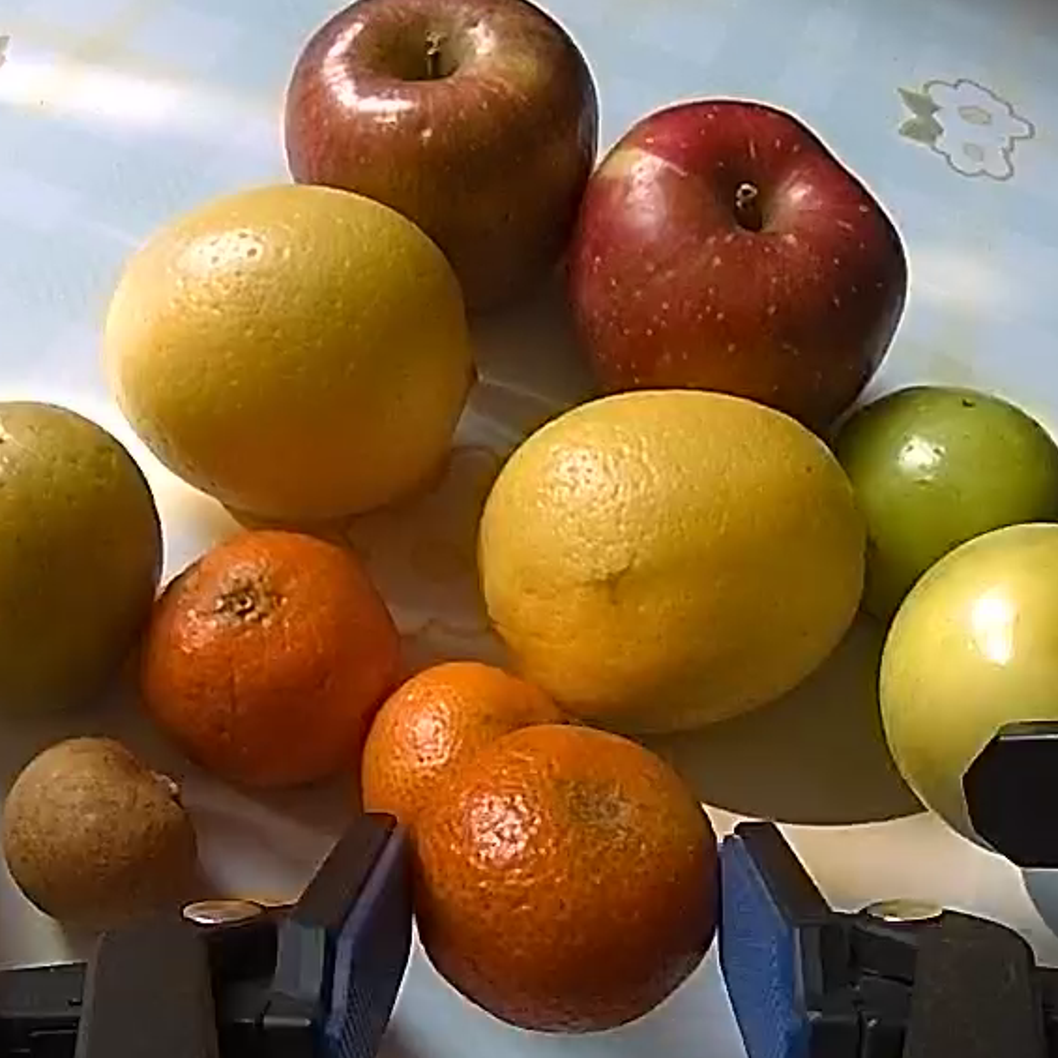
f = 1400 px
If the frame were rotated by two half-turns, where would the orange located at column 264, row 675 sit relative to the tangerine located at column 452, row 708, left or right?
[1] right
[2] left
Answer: 2
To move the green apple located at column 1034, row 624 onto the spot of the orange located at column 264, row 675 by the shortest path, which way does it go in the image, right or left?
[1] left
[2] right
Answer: 1
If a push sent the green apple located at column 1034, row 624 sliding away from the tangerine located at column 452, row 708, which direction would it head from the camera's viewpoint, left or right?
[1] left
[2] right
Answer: 2
